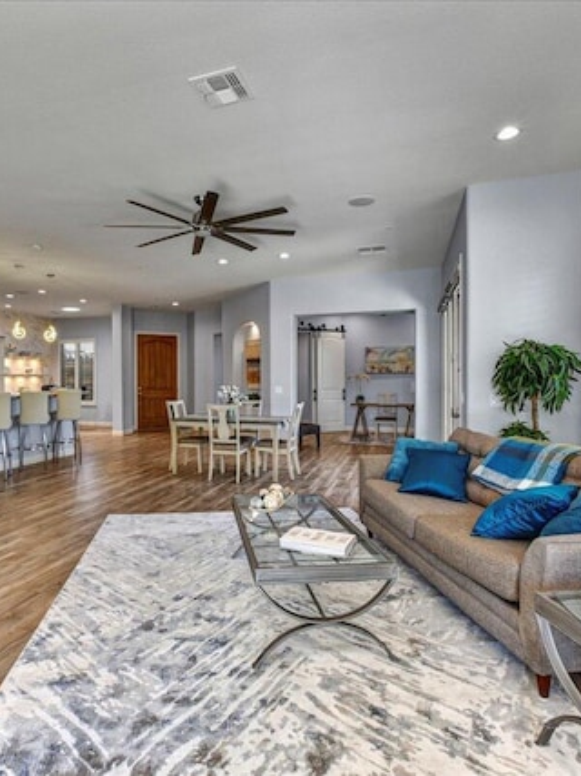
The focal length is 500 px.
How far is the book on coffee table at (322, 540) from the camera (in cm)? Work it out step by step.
Opposite edges: (279, 537), (353, 547)
True size: about 34.9 cm
Size in the image = sqrt((353 - 279)^2 + (547 - 537)^2) = 75 px
Distance = focal length * true size / size in the image = 500 * 34.9 / 75 = 232.7 cm
